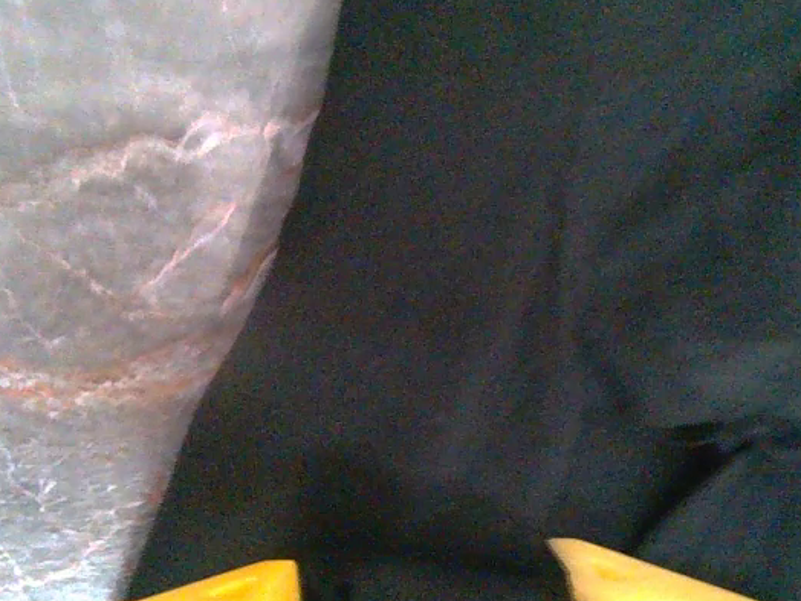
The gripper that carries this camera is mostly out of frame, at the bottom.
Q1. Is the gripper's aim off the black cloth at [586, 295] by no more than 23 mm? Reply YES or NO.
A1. NO.

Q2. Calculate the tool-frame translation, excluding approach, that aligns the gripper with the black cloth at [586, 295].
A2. Right by 39 mm / up by 22 mm.

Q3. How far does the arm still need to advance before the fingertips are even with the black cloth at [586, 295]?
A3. 63 mm.

